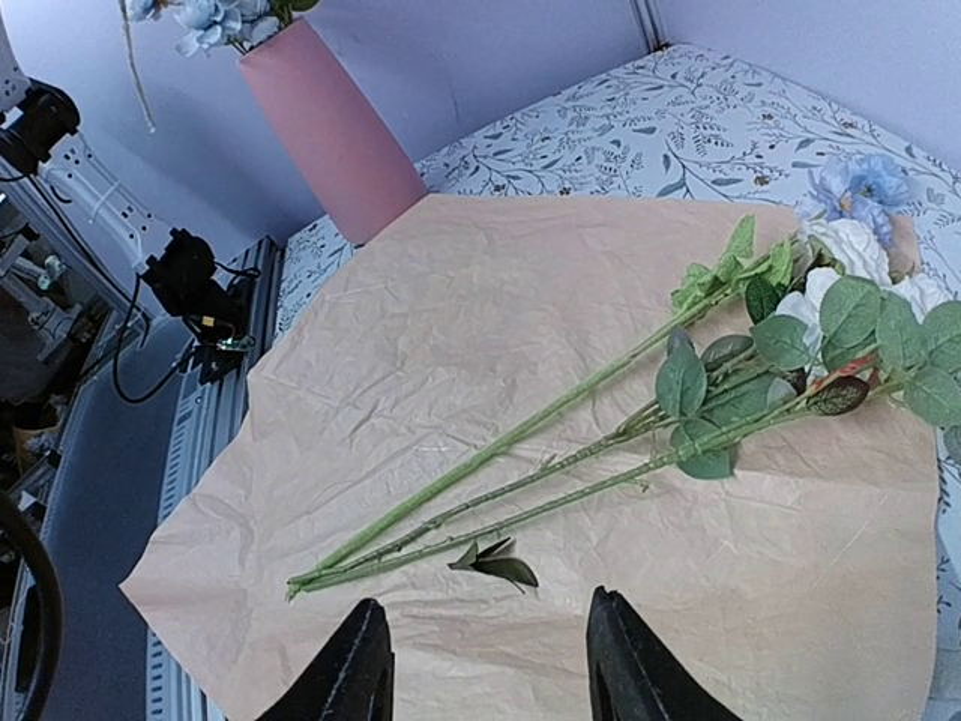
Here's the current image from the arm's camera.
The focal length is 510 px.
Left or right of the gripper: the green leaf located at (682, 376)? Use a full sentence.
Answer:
The green leaf located at (682, 376) lies to the gripper's right.
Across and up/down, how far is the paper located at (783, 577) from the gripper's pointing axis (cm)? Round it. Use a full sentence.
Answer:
To line the gripper up with the paper located at (783, 577) in its own frame, it should move 15 centimetres to the right and 10 centimetres down.
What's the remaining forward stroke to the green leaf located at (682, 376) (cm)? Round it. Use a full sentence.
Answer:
The forward distance from the fingertips along the gripper's pointing direction to the green leaf located at (682, 376) is 19 centimetres.
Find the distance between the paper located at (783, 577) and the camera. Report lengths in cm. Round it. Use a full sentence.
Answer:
The estimated depth of the paper located at (783, 577) from the camera is 21 centimetres.
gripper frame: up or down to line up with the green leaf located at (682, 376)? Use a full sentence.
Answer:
To aim directly at the green leaf located at (682, 376), the end effector must shift, in its own frame, down.
